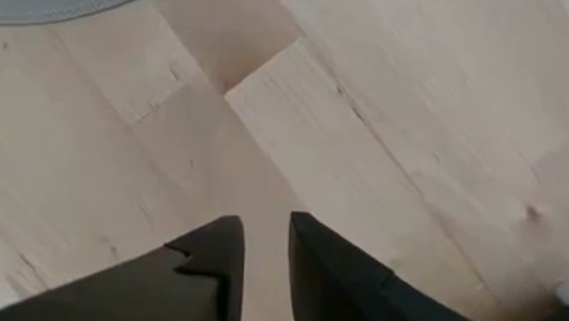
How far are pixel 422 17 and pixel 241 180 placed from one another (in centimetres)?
11.2

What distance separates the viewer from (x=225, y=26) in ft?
0.740

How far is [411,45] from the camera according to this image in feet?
0.743

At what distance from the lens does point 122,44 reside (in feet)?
0.747

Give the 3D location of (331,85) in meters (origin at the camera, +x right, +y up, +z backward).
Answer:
(0.021, 0.035, -0.230)

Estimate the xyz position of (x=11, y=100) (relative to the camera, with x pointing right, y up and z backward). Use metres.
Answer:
(-0.141, 0.031, -0.234)

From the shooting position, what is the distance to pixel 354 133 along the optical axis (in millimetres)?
235

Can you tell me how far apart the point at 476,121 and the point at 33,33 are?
0.711ft

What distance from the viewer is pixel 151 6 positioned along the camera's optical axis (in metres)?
0.224

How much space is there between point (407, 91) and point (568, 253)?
109 mm

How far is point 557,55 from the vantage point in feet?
0.744

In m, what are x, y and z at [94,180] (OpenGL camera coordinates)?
(-0.099, -0.010, -0.243)

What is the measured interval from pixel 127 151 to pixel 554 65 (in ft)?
0.662

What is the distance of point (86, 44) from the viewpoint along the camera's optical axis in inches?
8.97

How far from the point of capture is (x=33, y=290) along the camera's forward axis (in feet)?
0.852

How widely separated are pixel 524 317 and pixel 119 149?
218mm

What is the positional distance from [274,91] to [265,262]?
0.286 ft

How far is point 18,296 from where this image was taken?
26.1 centimetres
